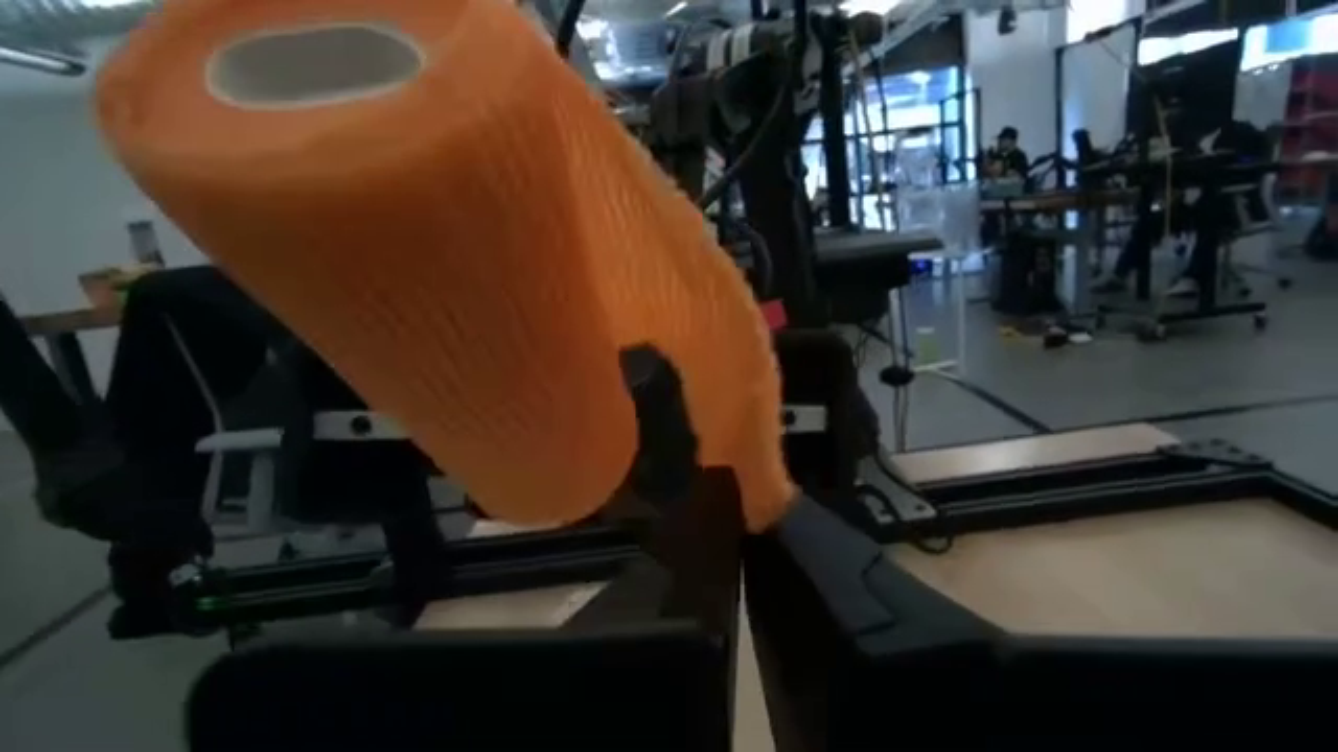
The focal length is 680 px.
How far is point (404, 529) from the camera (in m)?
0.580
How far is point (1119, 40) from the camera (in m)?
4.328
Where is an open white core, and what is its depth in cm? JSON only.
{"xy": [314, 59], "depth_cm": 7.9}
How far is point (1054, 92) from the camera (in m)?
4.526
